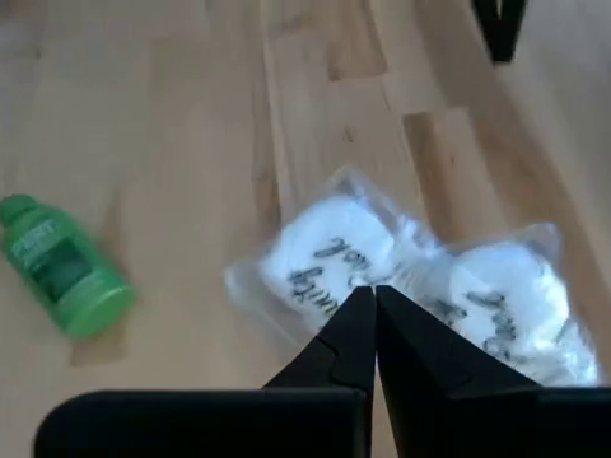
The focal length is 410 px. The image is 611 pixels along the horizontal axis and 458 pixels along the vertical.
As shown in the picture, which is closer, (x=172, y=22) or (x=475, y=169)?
(x=475, y=169)

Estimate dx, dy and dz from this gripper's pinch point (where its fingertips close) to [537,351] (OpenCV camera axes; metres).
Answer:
(0.087, 0.038, 0.075)

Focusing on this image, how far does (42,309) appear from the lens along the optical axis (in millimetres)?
251

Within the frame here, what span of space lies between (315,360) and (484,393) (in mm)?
26

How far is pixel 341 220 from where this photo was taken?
22.4cm

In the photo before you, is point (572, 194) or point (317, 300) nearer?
point (317, 300)

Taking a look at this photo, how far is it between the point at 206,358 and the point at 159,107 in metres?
0.182

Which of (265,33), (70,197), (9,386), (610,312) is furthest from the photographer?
(265,33)

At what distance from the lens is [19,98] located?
0.325 metres

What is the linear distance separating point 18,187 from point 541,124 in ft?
1.140

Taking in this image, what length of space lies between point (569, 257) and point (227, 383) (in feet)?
0.652

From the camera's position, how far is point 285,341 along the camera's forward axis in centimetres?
22.0

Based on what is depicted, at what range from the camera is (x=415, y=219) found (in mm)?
242

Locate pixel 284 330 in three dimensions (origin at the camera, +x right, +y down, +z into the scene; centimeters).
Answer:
(-1.0, 5.3, 21.9)

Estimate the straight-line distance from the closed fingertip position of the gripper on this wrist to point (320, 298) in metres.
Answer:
0.102

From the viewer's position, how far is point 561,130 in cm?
25.4

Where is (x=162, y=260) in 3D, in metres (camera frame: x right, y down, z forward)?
(-0.084, 0.019, 0.254)

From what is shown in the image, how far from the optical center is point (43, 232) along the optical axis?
0.799 feet

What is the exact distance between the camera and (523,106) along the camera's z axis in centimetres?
26.5

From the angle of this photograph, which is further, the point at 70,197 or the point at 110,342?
the point at 70,197

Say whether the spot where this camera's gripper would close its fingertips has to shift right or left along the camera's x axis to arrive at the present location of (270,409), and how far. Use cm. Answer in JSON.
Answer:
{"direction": "left", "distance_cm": 2.3}

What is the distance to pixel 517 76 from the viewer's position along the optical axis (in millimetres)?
276

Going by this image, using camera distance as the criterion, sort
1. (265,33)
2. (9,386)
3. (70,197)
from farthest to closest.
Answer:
1. (265,33)
2. (70,197)
3. (9,386)

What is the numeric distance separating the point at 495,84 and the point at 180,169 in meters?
0.221

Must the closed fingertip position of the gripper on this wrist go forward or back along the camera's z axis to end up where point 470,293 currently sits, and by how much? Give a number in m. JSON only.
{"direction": "forward", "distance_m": 0.085}

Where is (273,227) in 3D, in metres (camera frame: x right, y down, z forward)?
(-0.019, -0.001, 0.253)
